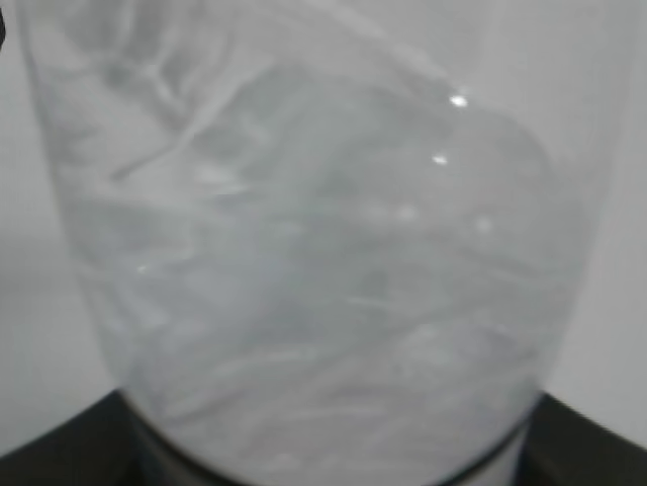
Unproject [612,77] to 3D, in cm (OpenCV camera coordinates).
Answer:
(22.7, -11.7, 39.7)

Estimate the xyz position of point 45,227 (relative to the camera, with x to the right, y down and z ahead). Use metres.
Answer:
(-0.181, 0.002, 0.323)

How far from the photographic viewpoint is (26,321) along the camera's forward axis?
0.905ft

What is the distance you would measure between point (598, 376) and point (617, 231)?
4.23 inches

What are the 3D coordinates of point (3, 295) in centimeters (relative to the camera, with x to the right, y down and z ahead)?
(-18.0, 3.9, 28.0)

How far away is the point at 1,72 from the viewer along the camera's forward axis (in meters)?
0.38

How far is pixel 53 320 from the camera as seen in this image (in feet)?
0.93

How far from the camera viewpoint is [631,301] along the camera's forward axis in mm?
363

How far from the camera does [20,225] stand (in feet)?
1.04

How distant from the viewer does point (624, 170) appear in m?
0.39

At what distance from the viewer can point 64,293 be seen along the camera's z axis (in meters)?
0.30

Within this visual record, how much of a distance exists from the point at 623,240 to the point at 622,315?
0.06 m

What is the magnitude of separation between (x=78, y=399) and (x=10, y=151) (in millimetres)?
190

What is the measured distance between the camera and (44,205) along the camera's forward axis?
13.15 inches

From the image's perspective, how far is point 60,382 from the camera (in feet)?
0.86
